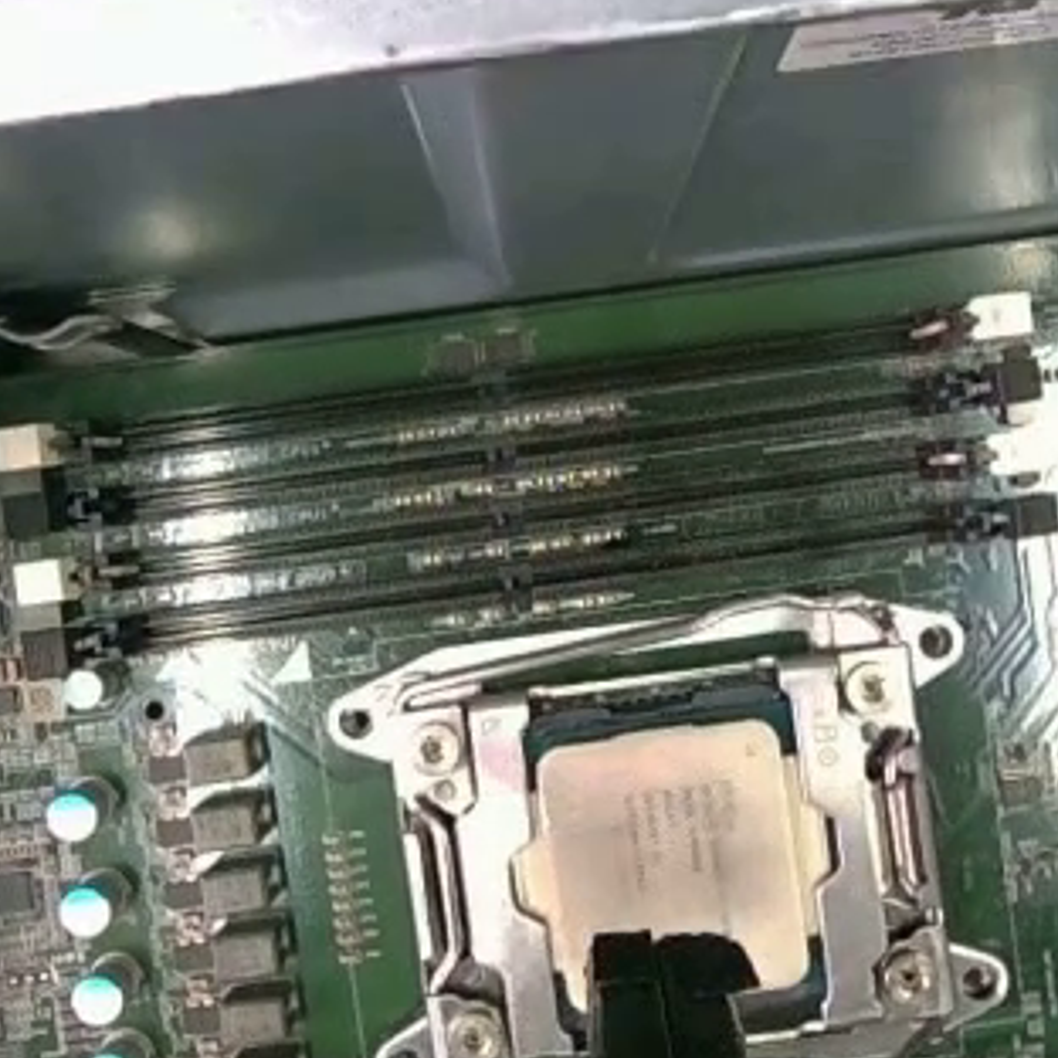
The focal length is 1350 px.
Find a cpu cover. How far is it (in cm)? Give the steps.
Pixel: (479, 818)
Edge pixels: (411, 882), (929, 816)
Span in the image = sqrt((929 - 411)^2 + (882 - 816)^2) = 522 px
Actual span ≈ 8.2 cm
Distance from the camera = focal length * actual span / span in the image = 1350 * 8.2 / 522 = 21.2 cm
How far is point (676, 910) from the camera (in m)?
0.209
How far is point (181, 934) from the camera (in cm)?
21.6
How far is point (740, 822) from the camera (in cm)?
20.9
